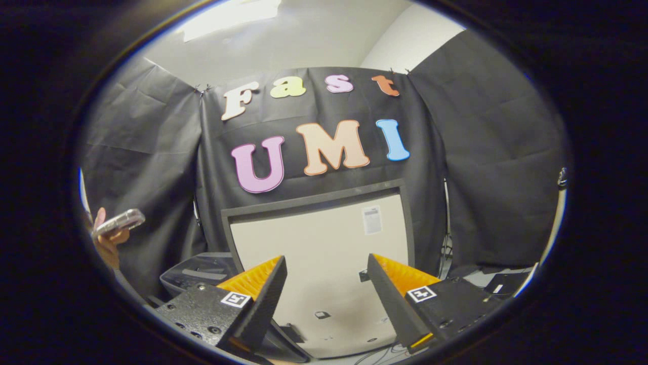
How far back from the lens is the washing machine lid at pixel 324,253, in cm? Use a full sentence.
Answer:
Along the camera's viewing axis, the washing machine lid at pixel 324,253 is 29.2 cm out.
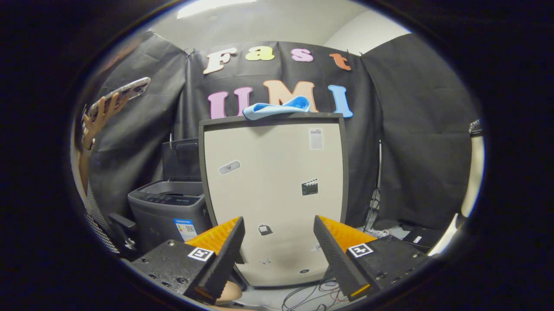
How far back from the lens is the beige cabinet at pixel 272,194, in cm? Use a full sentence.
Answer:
Along the camera's viewing axis, the beige cabinet at pixel 272,194 is 33.6 cm out.
